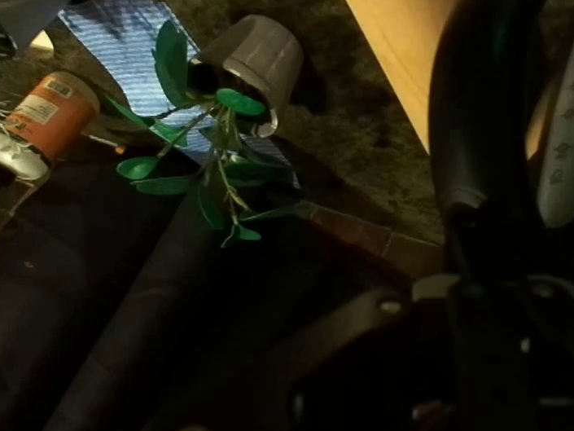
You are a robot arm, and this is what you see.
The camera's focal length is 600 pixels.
1. Estimate the camera's range to the orange bottle at (52, 115). (in inches) Format: JSON
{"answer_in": 27.2}
2. What's the distance from my viewpoint to point (113, 46)? (in inches) Format: JSON
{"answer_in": 23.9}
3. What's the distance from my viewpoint to point (357, 78)? (in inches) Format: JSON
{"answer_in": 18.0}
4. Point (110, 358) is how far from the camera? (in inches) Format: JSON
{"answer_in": 21.5}
5. Give me the range from the camera to point (40, 274). (in inches) Format: JSON
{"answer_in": 25.5}
